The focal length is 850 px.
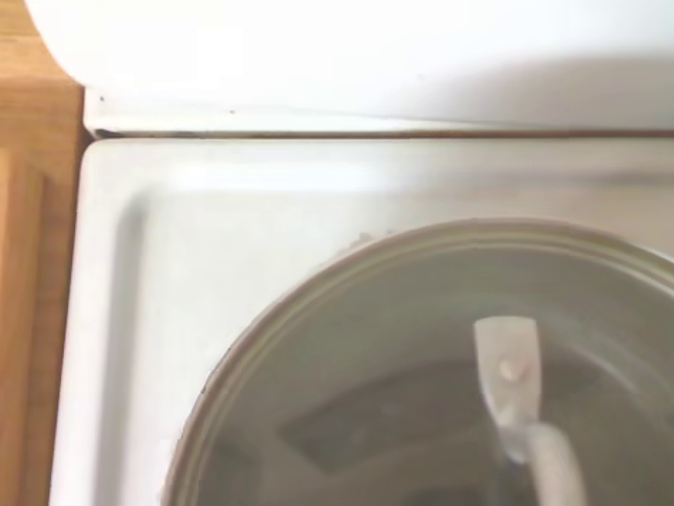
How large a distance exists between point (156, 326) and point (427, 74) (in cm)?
12.8

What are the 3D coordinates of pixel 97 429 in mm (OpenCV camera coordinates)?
(-82, 61, 288)

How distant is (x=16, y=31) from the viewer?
0.33m

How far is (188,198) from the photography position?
12.14 inches

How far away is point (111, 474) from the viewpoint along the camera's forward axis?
0.939ft

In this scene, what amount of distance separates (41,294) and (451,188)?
15.3 cm

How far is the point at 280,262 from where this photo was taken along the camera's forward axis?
30.1 centimetres

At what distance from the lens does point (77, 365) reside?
294 mm

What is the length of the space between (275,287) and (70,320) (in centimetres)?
7.4

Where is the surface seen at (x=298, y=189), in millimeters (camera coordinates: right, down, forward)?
(-14, -23, 306)

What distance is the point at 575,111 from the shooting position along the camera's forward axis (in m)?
0.31

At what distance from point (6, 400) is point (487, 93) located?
193 millimetres

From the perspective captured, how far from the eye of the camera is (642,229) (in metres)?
0.30

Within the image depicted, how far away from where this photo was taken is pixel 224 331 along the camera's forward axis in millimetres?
298

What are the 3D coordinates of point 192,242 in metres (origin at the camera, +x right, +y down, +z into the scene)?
(-0.052, -0.004, 0.304)

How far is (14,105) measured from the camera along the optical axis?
0.32m

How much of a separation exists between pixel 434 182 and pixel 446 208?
0.034 feet

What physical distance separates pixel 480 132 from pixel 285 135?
7.1cm
